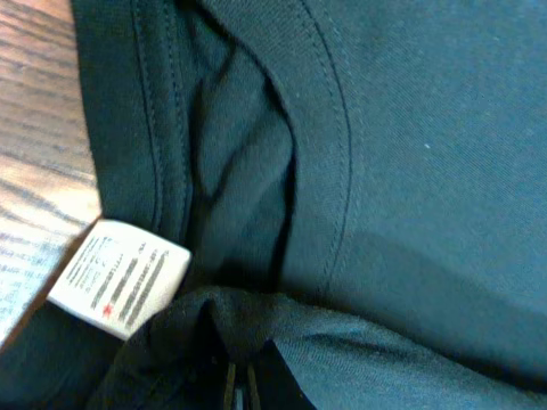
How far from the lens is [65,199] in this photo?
0.11 meters

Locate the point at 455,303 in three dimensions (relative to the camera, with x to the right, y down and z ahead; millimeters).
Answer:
(72, 39, 152)

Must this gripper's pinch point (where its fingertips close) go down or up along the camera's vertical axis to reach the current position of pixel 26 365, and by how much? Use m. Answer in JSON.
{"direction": "down", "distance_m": 0.018}

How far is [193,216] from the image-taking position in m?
0.11

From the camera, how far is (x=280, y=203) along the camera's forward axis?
11.9cm

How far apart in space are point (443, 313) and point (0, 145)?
0.542 ft

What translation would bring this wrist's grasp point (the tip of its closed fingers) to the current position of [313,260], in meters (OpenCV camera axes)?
(0.022, -0.015, 0.031)

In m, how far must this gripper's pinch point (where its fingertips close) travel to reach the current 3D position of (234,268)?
0.03

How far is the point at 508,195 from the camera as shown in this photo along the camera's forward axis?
0.14 meters

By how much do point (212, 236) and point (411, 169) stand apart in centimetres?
7.1

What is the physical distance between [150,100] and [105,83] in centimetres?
1.3

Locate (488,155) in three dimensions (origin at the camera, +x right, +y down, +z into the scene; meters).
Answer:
(0.076, -0.018, 0.137)

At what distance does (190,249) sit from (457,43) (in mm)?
107

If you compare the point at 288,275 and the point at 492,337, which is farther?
the point at 492,337

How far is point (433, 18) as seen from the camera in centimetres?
11.9

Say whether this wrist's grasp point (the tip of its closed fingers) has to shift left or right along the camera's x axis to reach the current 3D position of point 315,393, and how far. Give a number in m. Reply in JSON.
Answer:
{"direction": "right", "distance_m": 0.024}

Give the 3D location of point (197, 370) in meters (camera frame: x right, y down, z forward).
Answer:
(-0.013, 0.029, 0.064)

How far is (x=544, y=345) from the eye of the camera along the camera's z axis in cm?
17.1

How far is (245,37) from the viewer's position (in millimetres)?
103

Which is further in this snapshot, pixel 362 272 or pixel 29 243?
pixel 362 272

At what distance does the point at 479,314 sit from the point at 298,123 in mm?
113

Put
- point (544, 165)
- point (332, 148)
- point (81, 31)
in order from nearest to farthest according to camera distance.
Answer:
point (81, 31) → point (332, 148) → point (544, 165)

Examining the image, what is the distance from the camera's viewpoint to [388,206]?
130mm

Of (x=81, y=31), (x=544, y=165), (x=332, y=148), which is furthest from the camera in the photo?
(x=544, y=165)

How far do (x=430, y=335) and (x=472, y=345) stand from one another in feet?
0.08

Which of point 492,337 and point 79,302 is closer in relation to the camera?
point 79,302

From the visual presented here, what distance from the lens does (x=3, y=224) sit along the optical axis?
0.337 ft
